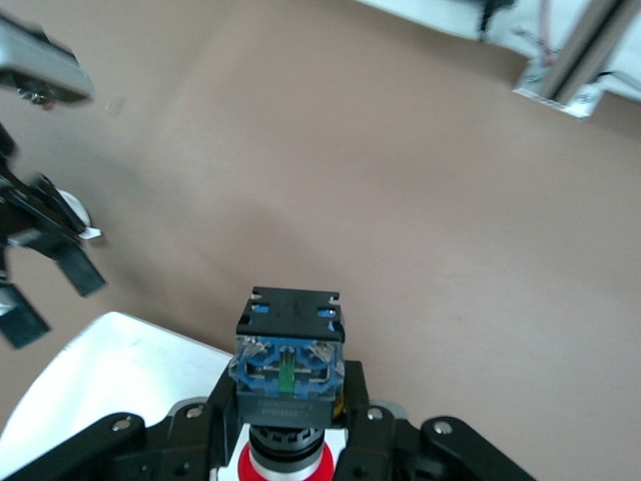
1. The point at (339, 421) and the point at (519, 30): which of them is farther from the lens?
The point at (519, 30).
2. How far does the small red-capped push-button switch @ (290, 382) lie from the point of view of this shot, in cm?
13 cm.
3. Estimate the true distance between the small red-capped push-button switch @ (290, 382) and the white drawer @ (109, 386). Report lengths in cm.
28 cm.
